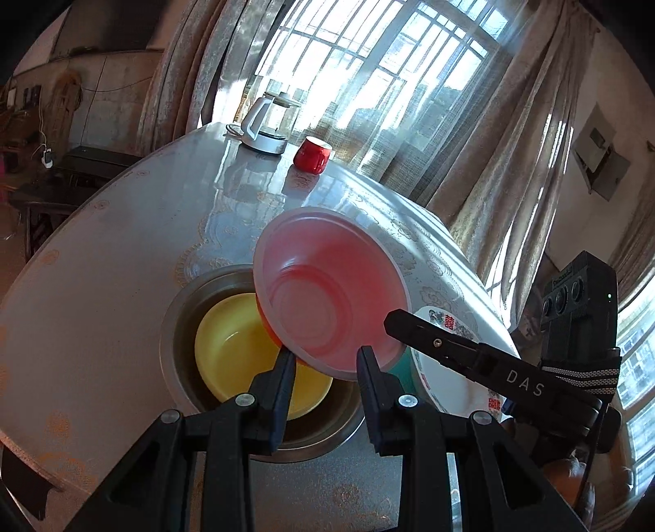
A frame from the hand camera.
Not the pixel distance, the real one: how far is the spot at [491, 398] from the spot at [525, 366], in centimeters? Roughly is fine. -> 28 cm.
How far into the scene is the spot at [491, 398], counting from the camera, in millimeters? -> 274 mm.
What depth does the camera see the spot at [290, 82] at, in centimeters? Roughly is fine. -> 82 cm.
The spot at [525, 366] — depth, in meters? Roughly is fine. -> 0.08 m.
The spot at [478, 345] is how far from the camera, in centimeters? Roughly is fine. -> 10 cm.
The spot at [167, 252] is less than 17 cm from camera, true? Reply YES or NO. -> NO.
